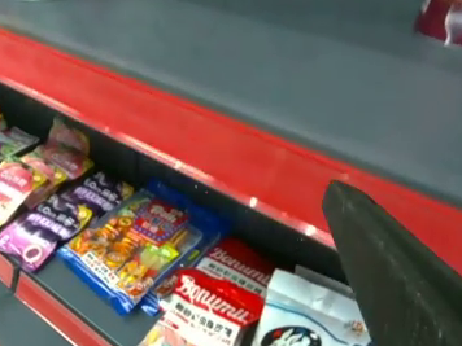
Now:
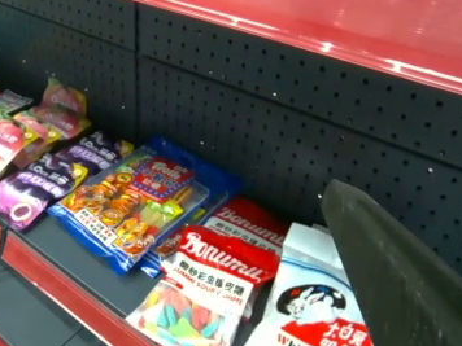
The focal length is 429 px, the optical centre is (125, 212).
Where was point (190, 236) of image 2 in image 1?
[184, 279]
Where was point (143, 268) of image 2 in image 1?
[143, 307]
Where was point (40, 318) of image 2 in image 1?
[47, 339]
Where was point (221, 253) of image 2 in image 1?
[212, 296]
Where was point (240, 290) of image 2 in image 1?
[229, 332]
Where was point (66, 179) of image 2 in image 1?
[72, 220]
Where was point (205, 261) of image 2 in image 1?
[198, 303]
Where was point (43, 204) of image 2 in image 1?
[52, 245]
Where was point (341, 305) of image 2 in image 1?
[317, 345]
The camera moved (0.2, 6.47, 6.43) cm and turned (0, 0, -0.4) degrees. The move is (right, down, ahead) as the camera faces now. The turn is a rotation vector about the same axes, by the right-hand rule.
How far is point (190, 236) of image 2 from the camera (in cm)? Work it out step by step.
In image 1: (184, 279)
Lens distortion: small
Without the rotation = (184, 279) rotated by (0, 0, 0.4) degrees = (184, 279)
Parallax in y = 279 - 236 = 43 px
Pixels from centre = 279 - 212 = 67 px
Depth = (focal length * move down - pixels from centre * move ahead) / parallax = (429 * 6.47 - 67 * 6.43) / 43 = (2775.63 - 430.81) / 43 = 2344.82 / 43 = 54.5 cm
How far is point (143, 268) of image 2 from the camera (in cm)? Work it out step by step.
In image 1: (143, 307)
Lens distortion: small
Without the rotation = (143, 307) rotated by (0, 0, 0.4) degrees = (142, 307)
Parallax in y = 307 - 268 = 39 px
Pixels from centre = 307 - 212 = 95 px
Depth = (focal length * move down - pixels from centre * move ahead) / parallax = (429 * 6.47 - 95 * 6.43) / 39 = (2775.63 - 610.85) / 39 = 2164.78 / 39 = 55.5 cm
